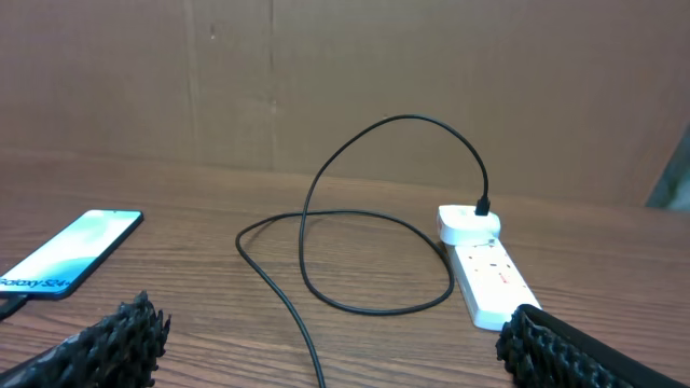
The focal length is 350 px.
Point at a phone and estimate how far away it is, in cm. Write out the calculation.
Location: (54, 269)
Opposite edges: (24, 293), (133, 210)
Size in the image = √((133 − 24)² + (293 − 210)²) = 137 px
Real size ≈ 15.2 cm
Depth = focal length × real size ÷ size in the image = 350 × 15.2 ÷ 137 = 38.8 cm
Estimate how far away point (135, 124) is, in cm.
63.3
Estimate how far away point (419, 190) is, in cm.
60.5
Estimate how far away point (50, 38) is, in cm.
58.3
